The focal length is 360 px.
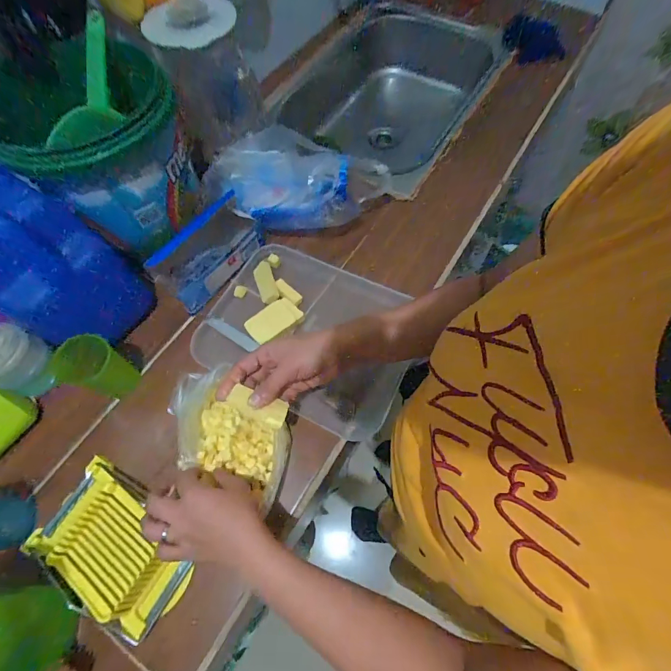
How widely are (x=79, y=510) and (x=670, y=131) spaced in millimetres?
660

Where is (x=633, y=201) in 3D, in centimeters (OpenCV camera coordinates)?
(19.2, -8.6, 23.2)

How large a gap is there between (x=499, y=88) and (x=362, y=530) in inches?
51.53

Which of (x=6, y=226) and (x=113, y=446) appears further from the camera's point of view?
(x=113, y=446)

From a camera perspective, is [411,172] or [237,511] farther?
[411,172]

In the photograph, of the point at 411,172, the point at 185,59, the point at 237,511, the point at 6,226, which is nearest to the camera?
the point at 237,511

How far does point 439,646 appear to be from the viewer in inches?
11.60

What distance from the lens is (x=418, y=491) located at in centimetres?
37.3

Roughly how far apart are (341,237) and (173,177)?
0.901 feet

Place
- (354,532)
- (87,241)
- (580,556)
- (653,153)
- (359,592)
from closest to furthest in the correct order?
(580,556)
(653,153)
(359,592)
(87,241)
(354,532)

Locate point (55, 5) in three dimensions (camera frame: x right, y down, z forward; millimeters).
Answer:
(-351, -414, 451)

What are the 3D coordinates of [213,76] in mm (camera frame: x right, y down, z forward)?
(-186, -394, 549)

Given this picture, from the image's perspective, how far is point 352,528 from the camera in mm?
1237

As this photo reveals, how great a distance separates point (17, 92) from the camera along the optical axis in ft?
1.535

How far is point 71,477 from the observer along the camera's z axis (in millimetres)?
478

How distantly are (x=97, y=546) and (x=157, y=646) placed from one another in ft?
0.432

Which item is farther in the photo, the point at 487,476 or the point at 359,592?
the point at 359,592

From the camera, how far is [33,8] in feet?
1.453

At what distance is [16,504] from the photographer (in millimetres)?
456

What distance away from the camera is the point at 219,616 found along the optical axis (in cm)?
43.3

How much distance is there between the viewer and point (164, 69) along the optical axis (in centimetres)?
54.5

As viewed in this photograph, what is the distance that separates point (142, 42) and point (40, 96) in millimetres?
159

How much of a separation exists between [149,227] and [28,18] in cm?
27.0
